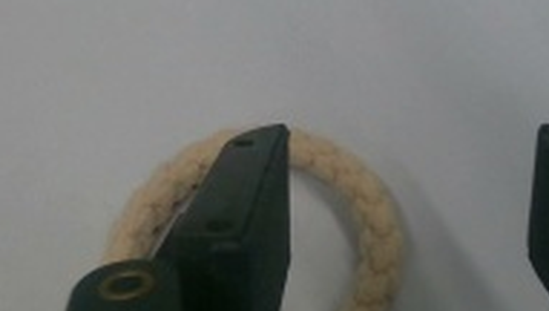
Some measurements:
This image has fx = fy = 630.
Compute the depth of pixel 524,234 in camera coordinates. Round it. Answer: 12 centimeters.
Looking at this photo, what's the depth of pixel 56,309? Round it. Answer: 13 centimeters.
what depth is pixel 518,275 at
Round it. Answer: 12 centimeters.
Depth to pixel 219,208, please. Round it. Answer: 8 centimeters.
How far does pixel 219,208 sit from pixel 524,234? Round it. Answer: 8 centimeters.
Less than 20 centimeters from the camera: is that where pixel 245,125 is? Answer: Yes.
